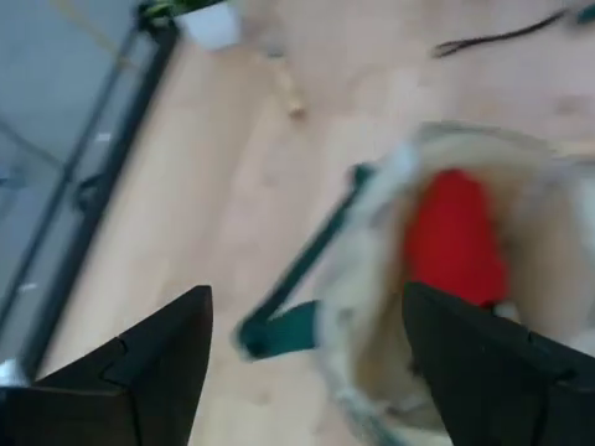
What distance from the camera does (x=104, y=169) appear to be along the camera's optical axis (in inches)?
18.84

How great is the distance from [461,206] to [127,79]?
208.7 centimetres

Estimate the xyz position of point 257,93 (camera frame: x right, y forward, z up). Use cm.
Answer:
(-5.0, 48.7, 15.7)

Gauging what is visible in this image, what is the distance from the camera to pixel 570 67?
39.9 centimetres

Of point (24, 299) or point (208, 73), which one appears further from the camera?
point (24, 299)

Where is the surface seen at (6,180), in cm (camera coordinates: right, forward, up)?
(-146.1, 189.5, 21.5)

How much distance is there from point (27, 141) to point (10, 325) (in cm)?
97.6

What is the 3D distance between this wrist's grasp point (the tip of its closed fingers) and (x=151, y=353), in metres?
0.051

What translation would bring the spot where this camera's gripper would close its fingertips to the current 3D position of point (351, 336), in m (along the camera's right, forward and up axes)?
(0.027, 0.109, -0.041)

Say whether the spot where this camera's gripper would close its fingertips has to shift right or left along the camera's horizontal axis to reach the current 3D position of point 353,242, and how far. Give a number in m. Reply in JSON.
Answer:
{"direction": "right", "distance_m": 0.030}

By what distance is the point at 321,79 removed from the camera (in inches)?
18.51

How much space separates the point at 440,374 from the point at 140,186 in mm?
452

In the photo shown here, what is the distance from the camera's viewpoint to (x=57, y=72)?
83.82 inches

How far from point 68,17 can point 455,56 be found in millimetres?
2658

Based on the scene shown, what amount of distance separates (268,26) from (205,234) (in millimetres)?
296

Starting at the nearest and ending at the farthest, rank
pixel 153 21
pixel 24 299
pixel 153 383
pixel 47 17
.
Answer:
pixel 153 383
pixel 153 21
pixel 24 299
pixel 47 17

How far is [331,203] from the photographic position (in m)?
0.404

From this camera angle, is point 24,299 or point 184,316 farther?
point 24,299

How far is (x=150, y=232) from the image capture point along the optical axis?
44.6 centimetres

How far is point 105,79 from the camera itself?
1.999m

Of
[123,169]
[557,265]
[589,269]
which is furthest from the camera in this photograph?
[123,169]

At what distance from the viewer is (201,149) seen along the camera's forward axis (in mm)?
474

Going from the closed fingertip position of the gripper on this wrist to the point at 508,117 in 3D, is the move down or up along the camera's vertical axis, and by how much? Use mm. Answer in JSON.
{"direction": "up", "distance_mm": 120}

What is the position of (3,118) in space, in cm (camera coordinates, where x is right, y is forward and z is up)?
(-164.2, 210.1, 58.5)

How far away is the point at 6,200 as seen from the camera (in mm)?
1835

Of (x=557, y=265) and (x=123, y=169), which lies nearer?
(x=557, y=265)

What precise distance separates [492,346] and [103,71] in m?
2.365
